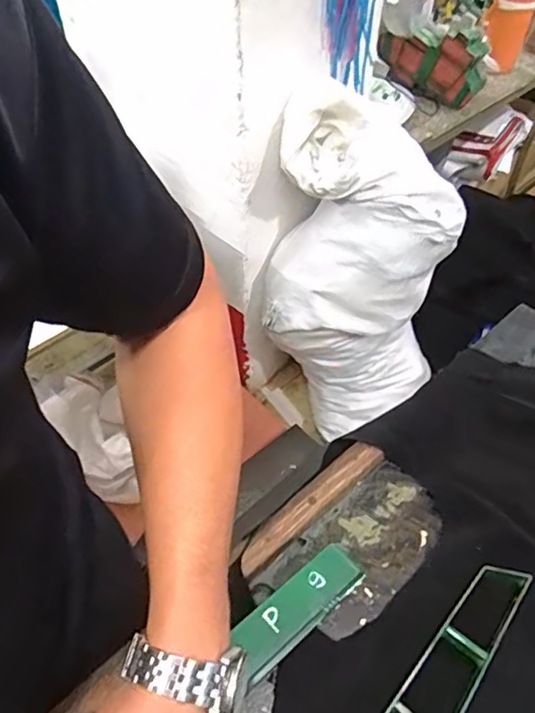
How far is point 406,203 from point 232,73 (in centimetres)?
44.6

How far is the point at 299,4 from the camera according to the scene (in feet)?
3.658

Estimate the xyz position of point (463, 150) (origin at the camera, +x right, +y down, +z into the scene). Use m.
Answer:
(0.682, -0.717, 1.921)

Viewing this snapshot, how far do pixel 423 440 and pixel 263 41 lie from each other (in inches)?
34.93

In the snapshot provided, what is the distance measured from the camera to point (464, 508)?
526 millimetres

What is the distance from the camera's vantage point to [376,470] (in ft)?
1.851

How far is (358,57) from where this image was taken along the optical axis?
1.272m

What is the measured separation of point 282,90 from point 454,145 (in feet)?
3.340

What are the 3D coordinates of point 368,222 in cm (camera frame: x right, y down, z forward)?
(22.6, -30.1, 123.6)

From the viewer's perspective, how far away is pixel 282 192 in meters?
1.388

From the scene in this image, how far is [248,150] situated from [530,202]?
1.018m

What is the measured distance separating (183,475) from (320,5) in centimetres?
116.4

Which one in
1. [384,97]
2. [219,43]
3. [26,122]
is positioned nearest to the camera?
[26,122]

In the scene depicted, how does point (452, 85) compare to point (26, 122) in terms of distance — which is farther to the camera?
point (452, 85)

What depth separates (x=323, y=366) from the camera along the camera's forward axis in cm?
161.2

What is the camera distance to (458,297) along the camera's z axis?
1712 millimetres

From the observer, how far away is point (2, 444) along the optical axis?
0.792 feet

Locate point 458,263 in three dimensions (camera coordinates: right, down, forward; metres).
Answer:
(0.589, -0.286, 1.703)

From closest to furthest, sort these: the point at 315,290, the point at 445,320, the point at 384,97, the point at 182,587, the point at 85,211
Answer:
the point at 85,211 < the point at 182,587 < the point at 315,290 < the point at 384,97 < the point at 445,320

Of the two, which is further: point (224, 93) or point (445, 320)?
point (445, 320)

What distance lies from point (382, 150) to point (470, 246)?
0.547 meters

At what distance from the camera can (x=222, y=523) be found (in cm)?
32.7

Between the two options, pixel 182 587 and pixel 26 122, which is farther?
pixel 182 587
